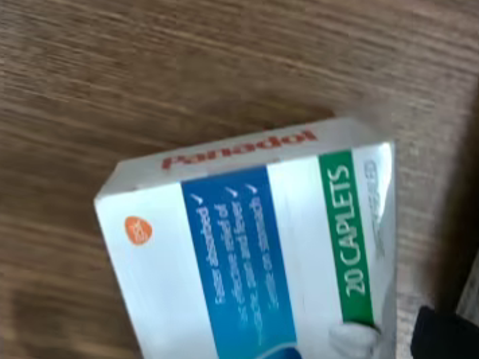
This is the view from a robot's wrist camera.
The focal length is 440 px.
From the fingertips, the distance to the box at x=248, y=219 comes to 0.035m.
